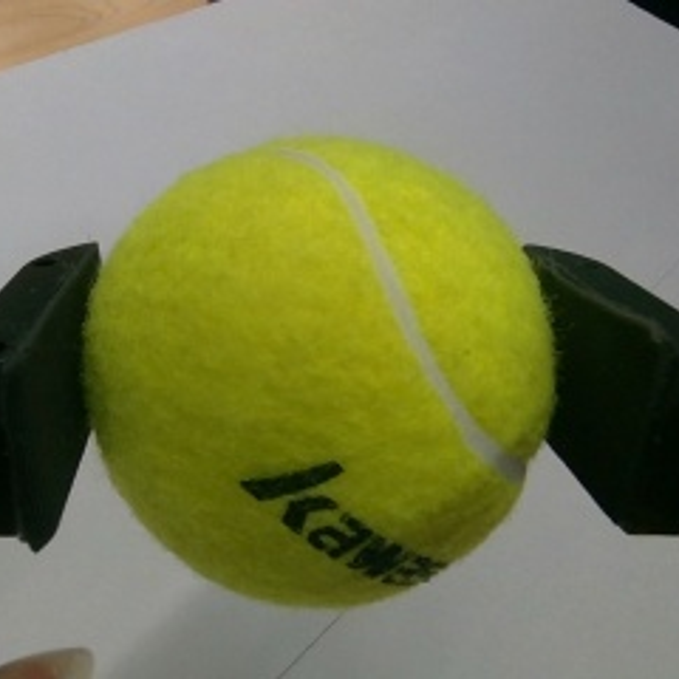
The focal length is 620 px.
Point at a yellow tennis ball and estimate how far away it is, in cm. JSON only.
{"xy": [321, 372], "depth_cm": 7.3}
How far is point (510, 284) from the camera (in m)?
0.082
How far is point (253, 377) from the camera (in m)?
0.074
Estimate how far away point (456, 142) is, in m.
0.337
